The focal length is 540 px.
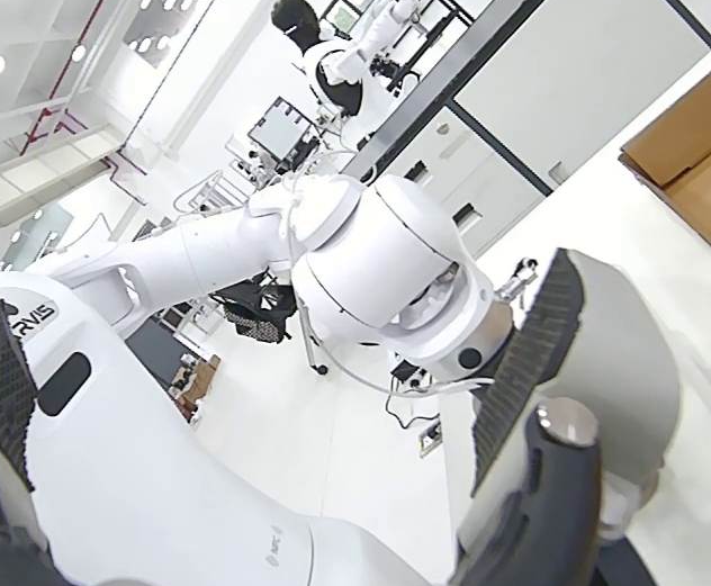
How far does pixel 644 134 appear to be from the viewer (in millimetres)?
619

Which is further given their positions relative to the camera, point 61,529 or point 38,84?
point 38,84

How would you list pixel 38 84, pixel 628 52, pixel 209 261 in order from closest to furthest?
pixel 209 261 → pixel 628 52 → pixel 38 84

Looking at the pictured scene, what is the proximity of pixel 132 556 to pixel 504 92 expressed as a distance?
944 millimetres

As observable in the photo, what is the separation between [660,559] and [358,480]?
202.9 cm

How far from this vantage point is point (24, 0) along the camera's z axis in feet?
14.219

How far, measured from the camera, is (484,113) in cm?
101.7

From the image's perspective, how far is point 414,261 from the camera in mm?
335

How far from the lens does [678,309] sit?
0.513 metres

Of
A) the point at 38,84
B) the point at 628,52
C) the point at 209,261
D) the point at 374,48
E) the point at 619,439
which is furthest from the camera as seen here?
the point at 38,84

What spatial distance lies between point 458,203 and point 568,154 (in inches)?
9.07

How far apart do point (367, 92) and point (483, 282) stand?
1880 mm

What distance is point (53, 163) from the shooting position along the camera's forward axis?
5423mm

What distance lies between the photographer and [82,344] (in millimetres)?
426

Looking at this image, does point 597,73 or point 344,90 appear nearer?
point 597,73

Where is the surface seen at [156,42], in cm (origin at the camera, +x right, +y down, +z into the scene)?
(-217.9, -270.6, 551.7)

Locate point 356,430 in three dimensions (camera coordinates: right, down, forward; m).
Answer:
(-0.025, 0.654, 2.607)

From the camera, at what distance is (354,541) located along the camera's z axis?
53.0 centimetres

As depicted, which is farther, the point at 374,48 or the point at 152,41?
the point at 152,41

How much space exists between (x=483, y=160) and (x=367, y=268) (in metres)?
0.773

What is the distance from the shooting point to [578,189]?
2.631ft

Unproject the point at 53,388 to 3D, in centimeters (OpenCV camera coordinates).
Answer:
(-23.0, 7.3, 38.5)

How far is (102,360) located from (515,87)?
2.860 ft
